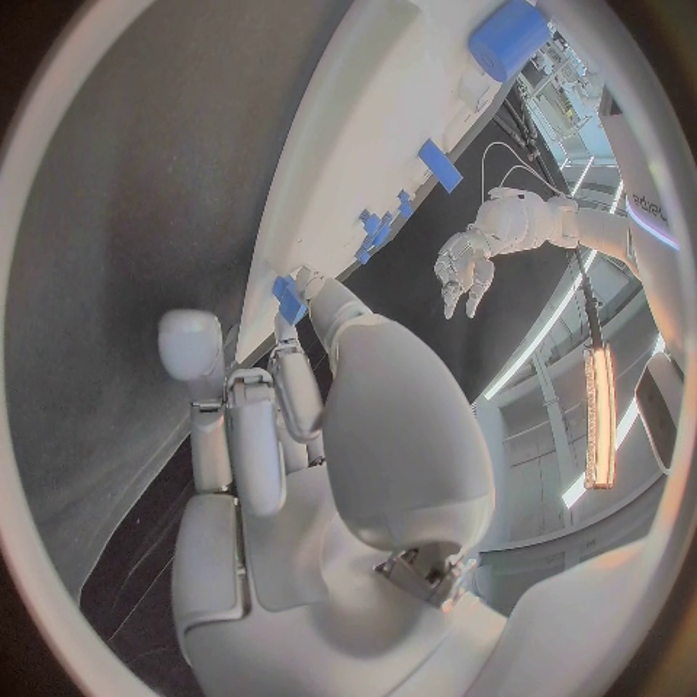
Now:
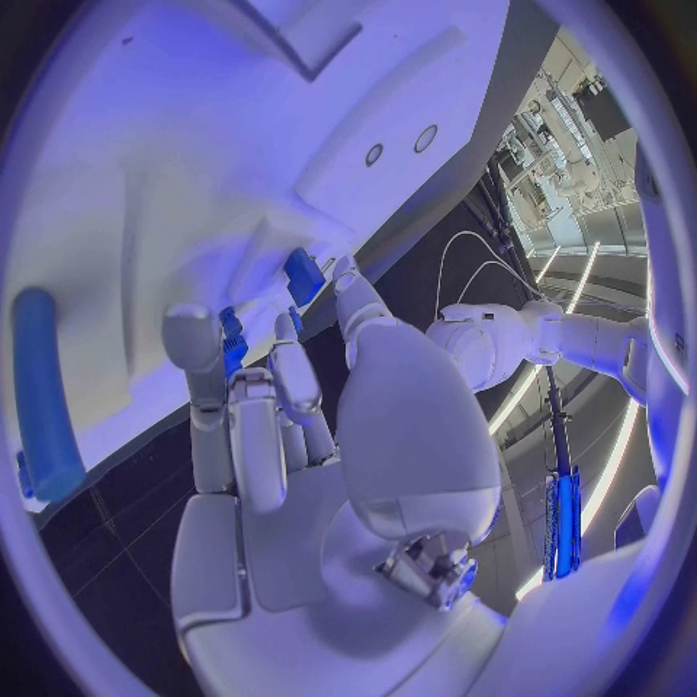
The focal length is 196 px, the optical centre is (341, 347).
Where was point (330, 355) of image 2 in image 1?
[389, 267]
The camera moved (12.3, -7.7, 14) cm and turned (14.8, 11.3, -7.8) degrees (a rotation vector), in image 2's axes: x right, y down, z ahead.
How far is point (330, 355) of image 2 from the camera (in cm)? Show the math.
In image 1: (389, 267)
Lens distortion: too large to triangulate
Estimated depth ≈ 90.9 cm
